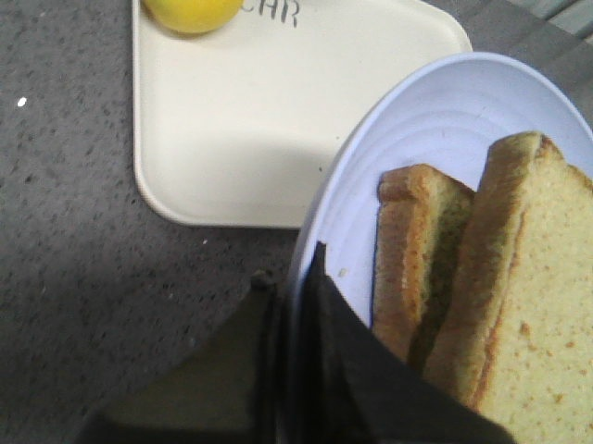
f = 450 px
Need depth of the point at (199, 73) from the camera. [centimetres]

Estimated at 32 centimetres.

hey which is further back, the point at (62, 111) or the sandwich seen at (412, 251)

I'd go with the point at (62, 111).

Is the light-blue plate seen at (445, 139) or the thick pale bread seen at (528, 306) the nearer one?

The closer one is the thick pale bread.

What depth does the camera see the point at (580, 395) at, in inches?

Estimated at 6 inches.

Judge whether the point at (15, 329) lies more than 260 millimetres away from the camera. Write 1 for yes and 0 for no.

0

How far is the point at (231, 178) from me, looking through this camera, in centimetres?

The camera is 30 centimetres from the point at (231, 178).

